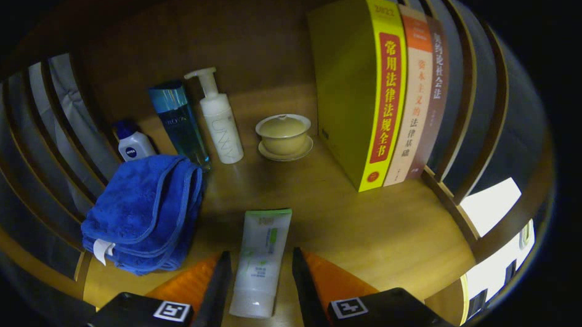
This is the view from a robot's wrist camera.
estimated depth of the spot at pixel (212, 64) (cm) ... 25.2
estimated depth of the spot at pixel (204, 287) (cm) ... 8.2
estimated depth of the spot at pixel (178, 48) (cm) ... 21.5
estimated depth of the spot at pixel (190, 292) (cm) ... 7.4
estimated depth of the spot at pixel (188, 306) (cm) ... 5.7
estimated depth of the spot at pixel (119, 124) (cm) ... 24.6
the spot at pixel (202, 302) distance to camera (cm) ... 6.7
